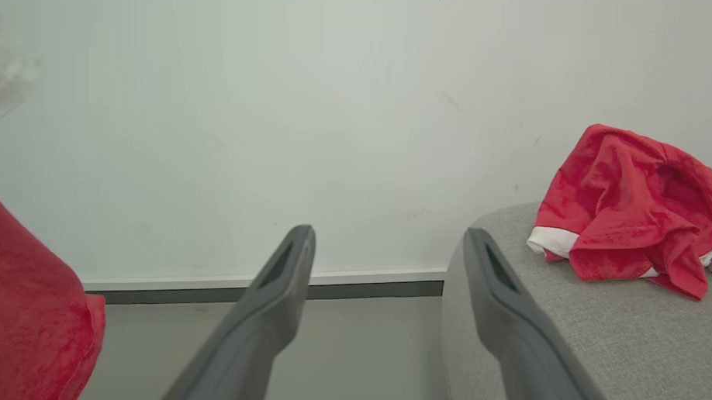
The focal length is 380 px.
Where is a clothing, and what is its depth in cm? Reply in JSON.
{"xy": [644, 217], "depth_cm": 29.6}
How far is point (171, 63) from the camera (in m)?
0.641
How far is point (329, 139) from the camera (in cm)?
69.8
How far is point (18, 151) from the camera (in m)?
0.711
